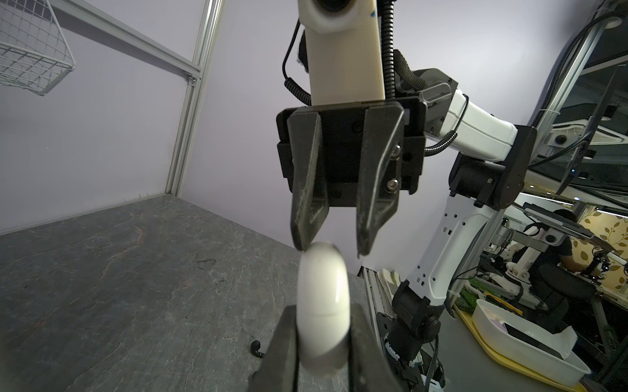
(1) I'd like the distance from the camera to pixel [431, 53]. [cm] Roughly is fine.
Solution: Around 65 centimeters.
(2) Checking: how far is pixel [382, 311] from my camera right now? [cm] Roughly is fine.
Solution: Around 59 centimeters.
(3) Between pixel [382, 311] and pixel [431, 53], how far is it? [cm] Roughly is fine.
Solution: Around 70 centimeters.
